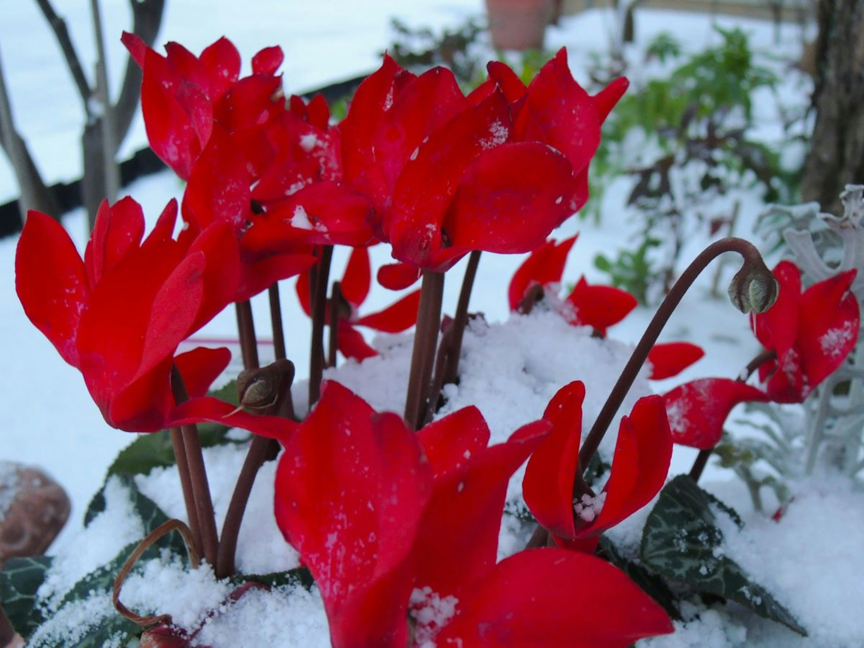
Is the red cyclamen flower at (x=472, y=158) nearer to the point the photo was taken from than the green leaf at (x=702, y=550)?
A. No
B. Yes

B. Yes

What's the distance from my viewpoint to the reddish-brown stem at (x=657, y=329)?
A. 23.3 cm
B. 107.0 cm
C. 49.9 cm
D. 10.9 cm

A. 23.3 cm

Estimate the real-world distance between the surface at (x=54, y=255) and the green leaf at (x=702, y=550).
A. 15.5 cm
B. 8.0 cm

A. 15.5 cm

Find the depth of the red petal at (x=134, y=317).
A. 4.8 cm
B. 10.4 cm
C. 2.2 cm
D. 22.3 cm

D. 22.3 cm

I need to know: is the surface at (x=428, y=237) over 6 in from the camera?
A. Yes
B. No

A. Yes

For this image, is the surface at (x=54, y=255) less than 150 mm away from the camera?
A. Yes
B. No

B. No

